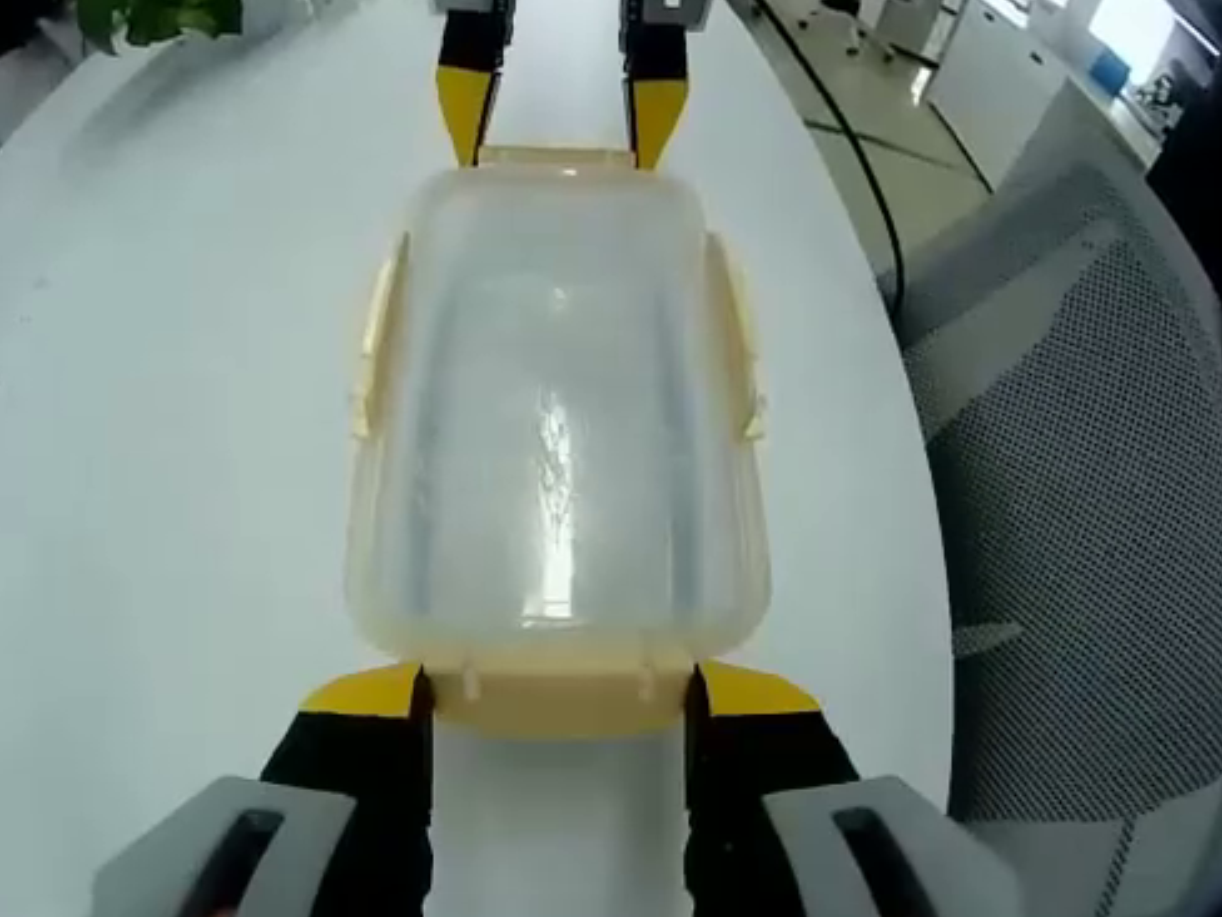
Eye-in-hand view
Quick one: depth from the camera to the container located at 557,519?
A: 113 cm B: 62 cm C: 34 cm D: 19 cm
D
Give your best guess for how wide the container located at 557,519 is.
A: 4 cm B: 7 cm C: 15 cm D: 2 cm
C
